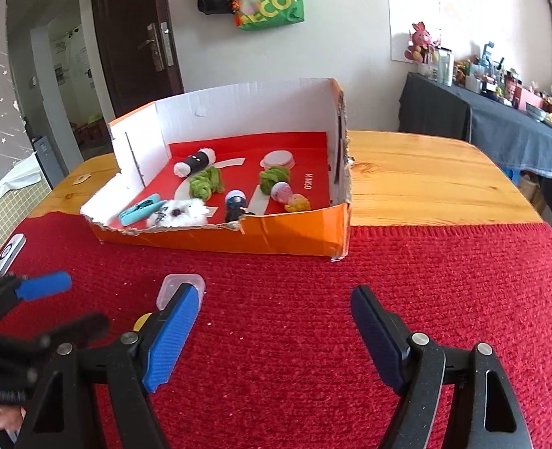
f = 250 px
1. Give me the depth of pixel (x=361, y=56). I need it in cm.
The depth is 100.3 centimetres.
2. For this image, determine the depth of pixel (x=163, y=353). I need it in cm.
About 7.0 centimetres.
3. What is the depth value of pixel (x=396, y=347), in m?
0.067 metres.
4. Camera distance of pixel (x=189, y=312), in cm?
It's roughly 10.1 centimetres from the lens.
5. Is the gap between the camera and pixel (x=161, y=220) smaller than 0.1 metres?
nope
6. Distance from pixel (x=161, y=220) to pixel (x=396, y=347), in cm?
Somewhere around 21.8 centimetres.
